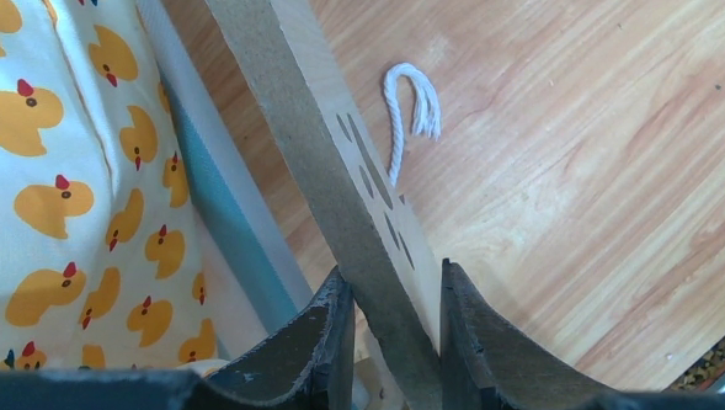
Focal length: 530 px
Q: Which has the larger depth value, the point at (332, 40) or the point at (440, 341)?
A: point at (332, 40)
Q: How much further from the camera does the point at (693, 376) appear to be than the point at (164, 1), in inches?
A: 3.4
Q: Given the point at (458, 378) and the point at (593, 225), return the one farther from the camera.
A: point at (593, 225)
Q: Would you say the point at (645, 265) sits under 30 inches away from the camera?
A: yes
